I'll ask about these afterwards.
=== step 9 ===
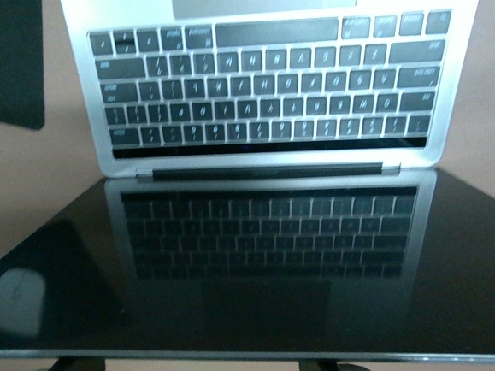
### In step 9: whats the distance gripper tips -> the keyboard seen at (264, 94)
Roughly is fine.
19 centimeters

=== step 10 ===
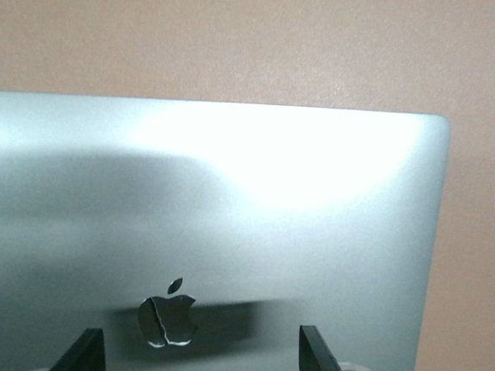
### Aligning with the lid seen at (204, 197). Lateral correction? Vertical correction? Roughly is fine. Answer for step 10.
0 centimeters to the right, 7 centimeters up

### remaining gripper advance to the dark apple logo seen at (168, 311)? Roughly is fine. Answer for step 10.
1 centimeter

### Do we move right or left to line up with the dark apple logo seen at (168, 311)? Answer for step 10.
left

